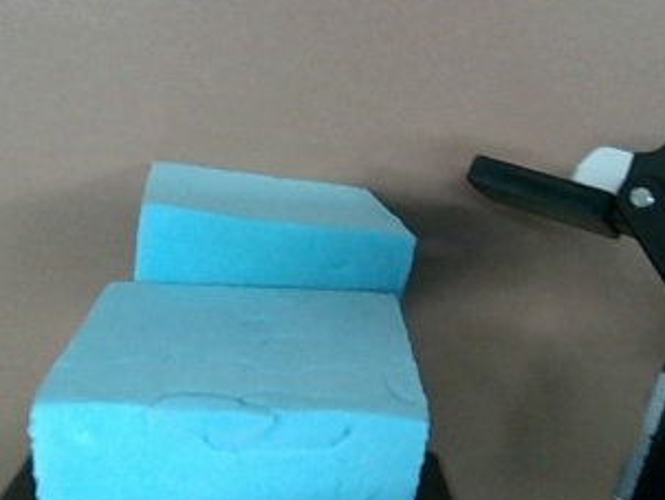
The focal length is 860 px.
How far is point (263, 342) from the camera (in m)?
0.145
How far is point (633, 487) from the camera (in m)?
0.179
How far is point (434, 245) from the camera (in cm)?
25.6
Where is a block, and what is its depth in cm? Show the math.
Pixel: (216, 227)
Edges: (140, 221), (412, 236)
Apparent size = sqrt((412 - 140)^2 + (236 - 221)^2) = 272 px
Physical size ≈ 6.2 cm
Distance from the camera = focal length * physical size / apparent size = 860 * 6.2 / 272 = 19.6 cm
